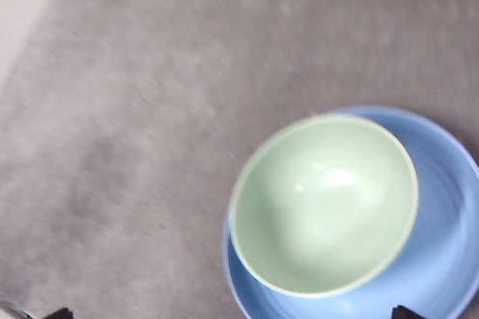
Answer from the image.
- What's the actual width across the green bowl at (325,198)?
[A] 82 millimeters
[B] 221 millimeters
[C] 135 millimeters
- C
- Along the viewing direction, how far away is the blue plate at (436,275)?
[A] 724 millimeters
[B] 1118 millimeters
[C] 470 millimeters
[D] 304 millimeters
- D
